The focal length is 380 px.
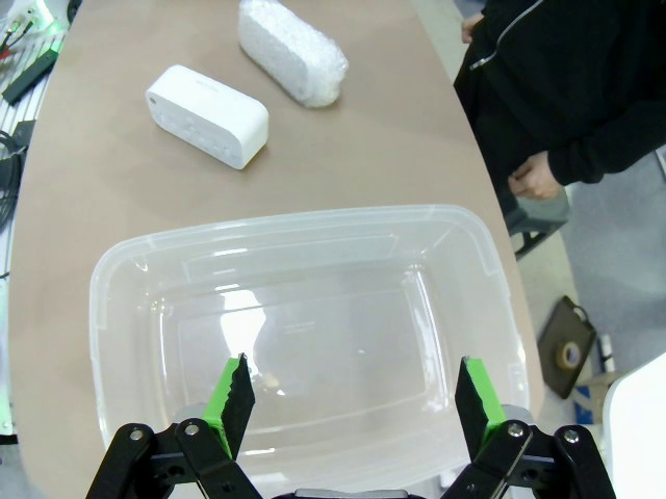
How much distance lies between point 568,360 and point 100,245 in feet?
5.44

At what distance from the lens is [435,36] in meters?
1.86

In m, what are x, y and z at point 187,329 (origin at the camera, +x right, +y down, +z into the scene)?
(-0.140, 0.069, 0.340)

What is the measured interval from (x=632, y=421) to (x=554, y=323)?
1104mm

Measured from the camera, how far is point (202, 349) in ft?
1.10

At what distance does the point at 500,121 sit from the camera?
24.18 inches

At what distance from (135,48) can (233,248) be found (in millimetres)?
387

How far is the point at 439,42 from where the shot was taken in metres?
1.85

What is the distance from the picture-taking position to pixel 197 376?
328 mm

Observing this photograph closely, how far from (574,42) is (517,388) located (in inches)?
19.86

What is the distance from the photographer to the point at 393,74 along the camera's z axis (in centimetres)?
49.0

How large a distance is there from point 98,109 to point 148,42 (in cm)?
13.7

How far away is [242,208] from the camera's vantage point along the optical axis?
38.8 cm

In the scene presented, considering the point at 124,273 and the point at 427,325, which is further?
the point at 427,325

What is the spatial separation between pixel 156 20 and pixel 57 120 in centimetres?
22.1

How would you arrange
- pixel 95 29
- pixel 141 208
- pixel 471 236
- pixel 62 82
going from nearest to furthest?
1. pixel 471 236
2. pixel 141 208
3. pixel 62 82
4. pixel 95 29

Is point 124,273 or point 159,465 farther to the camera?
point 124,273

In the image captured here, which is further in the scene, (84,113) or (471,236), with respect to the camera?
(84,113)

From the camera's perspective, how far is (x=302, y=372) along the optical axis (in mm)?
346

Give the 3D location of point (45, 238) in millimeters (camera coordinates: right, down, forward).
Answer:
(-322, -21, 336)

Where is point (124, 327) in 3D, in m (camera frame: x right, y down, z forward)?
(-0.182, 0.062, 0.291)

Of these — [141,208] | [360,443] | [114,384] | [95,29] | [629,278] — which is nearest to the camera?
[114,384]

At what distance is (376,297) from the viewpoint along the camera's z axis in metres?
0.38
